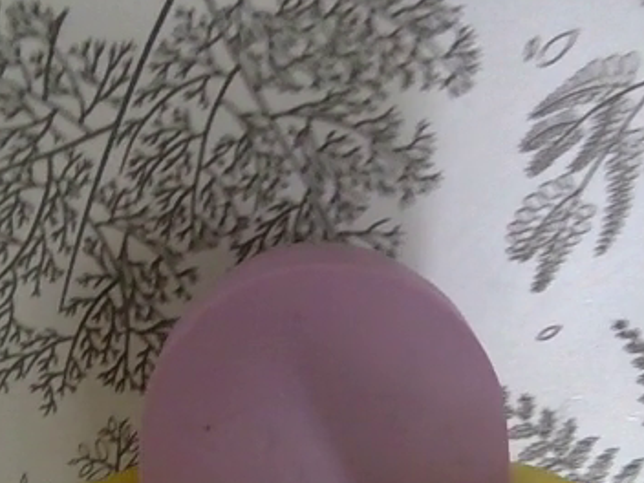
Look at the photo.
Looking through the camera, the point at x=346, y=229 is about 0.099 m away.
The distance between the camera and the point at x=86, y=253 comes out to 0.097 m.
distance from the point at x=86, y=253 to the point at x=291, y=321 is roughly 0.039 m
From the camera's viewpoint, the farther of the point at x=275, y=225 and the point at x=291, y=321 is the point at x=275, y=225.
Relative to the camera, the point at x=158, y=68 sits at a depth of 0.094 m.
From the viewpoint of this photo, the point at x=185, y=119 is 0.095 m away.
